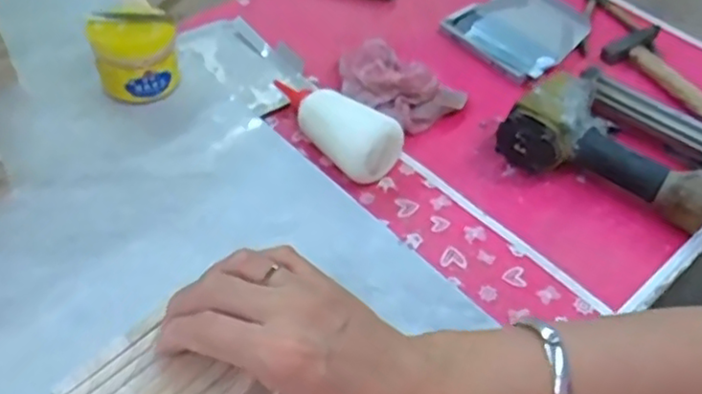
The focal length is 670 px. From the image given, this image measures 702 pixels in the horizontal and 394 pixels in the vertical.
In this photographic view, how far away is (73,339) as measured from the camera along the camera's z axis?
48.6cm

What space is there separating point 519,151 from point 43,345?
43.7cm

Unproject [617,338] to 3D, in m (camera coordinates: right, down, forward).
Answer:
(0.138, 0.073, 0.354)

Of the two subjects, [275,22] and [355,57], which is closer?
[355,57]

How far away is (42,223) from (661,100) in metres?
0.604

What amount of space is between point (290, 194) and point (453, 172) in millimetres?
165

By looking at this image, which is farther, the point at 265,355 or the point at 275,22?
the point at 275,22

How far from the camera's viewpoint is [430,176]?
2.099 ft

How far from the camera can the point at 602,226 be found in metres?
0.622

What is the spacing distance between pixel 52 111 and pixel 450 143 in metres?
0.388

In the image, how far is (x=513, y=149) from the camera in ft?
2.094

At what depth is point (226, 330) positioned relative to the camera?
12.90 inches

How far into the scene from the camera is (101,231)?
54.4 cm

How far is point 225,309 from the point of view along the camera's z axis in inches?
13.29

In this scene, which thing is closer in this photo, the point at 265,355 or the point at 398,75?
the point at 265,355

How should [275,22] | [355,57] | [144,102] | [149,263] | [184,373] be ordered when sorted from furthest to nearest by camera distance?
[275,22], [355,57], [144,102], [149,263], [184,373]

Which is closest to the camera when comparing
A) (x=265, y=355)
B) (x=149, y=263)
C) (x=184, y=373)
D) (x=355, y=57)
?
(x=265, y=355)

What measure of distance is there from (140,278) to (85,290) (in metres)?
0.042

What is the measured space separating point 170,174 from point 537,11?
47.7cm

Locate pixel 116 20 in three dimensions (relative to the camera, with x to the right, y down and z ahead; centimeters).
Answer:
(-22.0, -16.6, 62.4)

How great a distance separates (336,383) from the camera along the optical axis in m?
0.331

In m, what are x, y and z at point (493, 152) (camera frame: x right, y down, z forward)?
(0.142, -0.044, 0.674)

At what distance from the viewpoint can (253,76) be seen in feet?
2.345
